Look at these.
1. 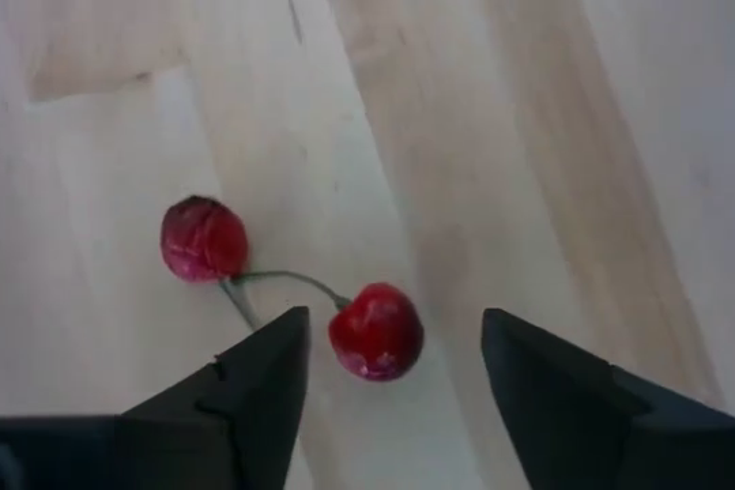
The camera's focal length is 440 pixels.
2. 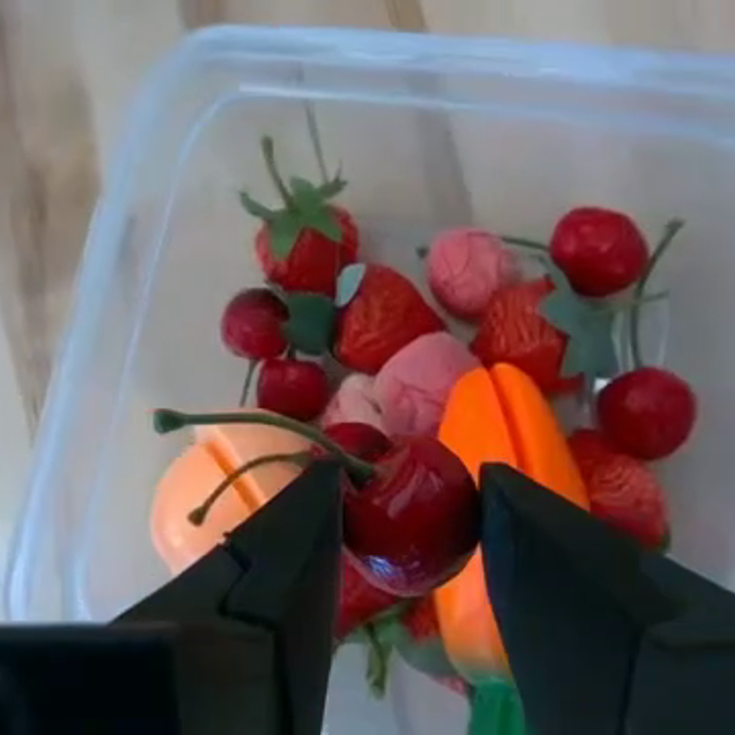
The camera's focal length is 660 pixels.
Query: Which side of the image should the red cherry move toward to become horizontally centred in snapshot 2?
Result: Left.
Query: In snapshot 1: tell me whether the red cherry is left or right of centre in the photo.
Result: Left.
